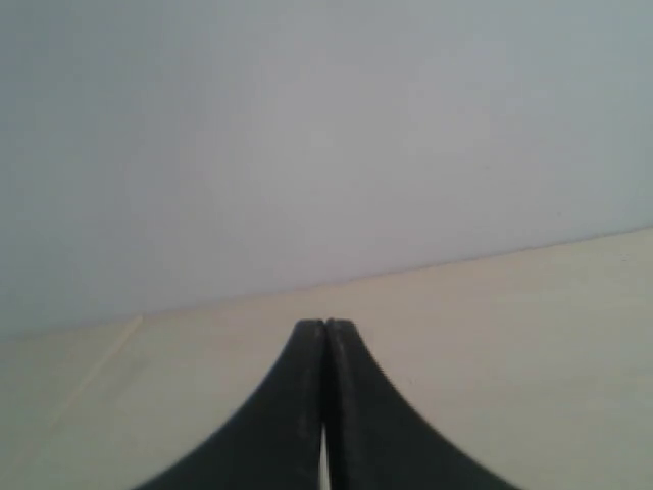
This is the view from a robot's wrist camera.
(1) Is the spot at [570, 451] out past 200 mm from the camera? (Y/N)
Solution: Y
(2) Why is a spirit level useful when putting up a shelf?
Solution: Its bubble shows whether the shelf is perfectly horizontal.
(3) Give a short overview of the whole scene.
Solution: The view is dim and slightly blurry, with a plain greyish wall filling the upper part and a pale tan surface below it. A faint light line runs diagonally across the left side of the surface. No loose objects are plainly visible.
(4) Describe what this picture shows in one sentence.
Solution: A dark two-sided gripper points into view over an empty, pale beige surface with a plain grey wall behind it.
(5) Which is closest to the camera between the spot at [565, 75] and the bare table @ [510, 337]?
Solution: bare table @ [510, 337]
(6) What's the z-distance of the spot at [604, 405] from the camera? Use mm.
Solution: 399
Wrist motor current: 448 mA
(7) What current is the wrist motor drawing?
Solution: 448 mA
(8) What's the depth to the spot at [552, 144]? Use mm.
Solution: 634
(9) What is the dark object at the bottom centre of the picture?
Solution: The gripper's jaws
